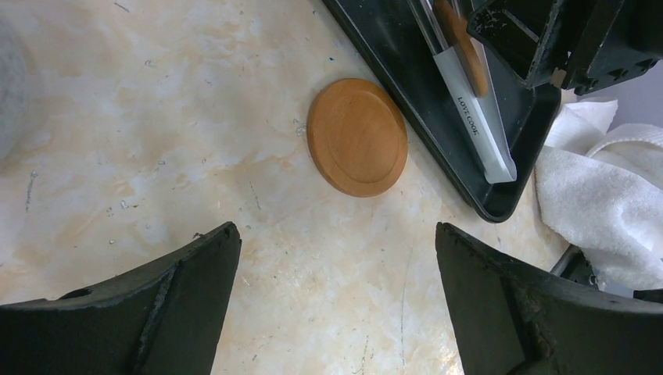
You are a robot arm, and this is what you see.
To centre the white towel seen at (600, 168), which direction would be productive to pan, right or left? Right.
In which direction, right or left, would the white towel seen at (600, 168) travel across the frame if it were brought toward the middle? Left.
